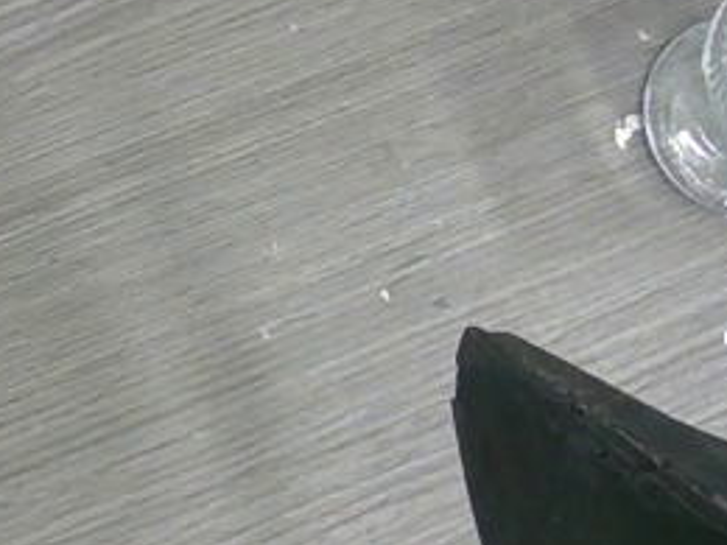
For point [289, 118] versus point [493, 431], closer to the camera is point [493, 431].
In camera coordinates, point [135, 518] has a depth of 319 millimetres.
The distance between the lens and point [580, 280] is 350 millimetres.
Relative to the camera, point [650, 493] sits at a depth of 104 millimetres.
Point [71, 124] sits 322 millimetres from the camera.
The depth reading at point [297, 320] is 332 millimetres.
